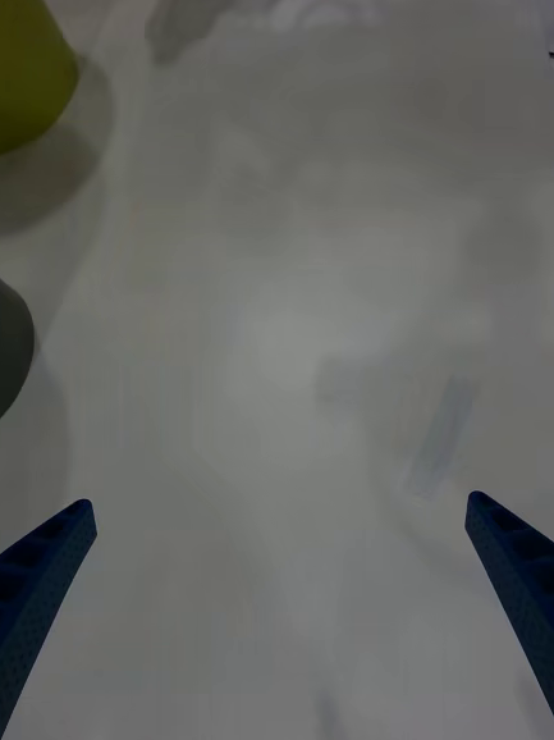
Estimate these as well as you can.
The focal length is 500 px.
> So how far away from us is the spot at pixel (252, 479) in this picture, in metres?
0.35
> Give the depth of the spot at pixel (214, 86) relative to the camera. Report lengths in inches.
19
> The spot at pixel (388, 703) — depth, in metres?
0.29
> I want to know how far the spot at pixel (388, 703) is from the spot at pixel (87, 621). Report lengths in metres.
0.20
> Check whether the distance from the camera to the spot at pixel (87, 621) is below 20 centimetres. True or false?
False
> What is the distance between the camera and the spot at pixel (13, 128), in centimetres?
48
